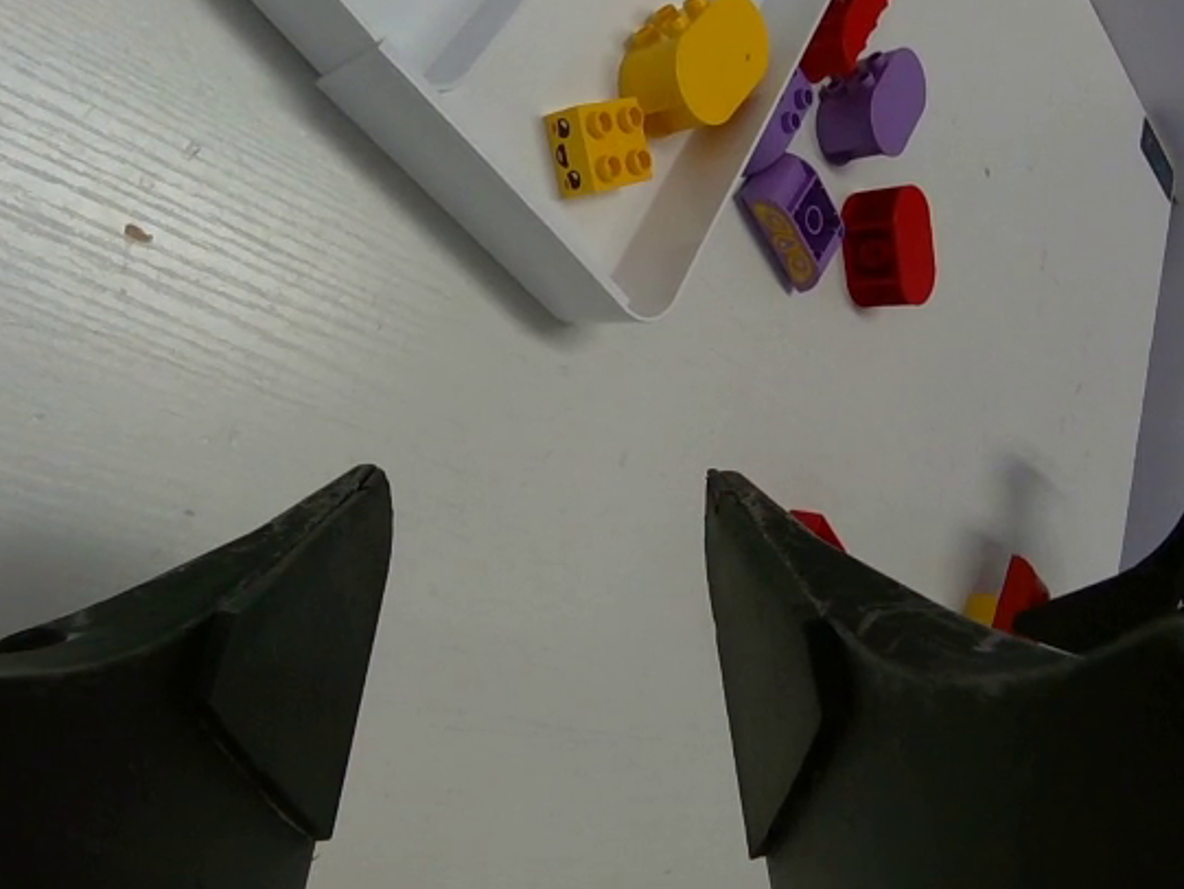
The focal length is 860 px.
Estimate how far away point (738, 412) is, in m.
0.407
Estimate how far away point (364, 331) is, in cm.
27.9
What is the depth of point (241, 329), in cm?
25.4
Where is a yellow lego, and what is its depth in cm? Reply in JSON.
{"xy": [600, 152], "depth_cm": 31.5}
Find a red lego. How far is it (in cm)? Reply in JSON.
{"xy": [848, 22], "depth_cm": 40.2}
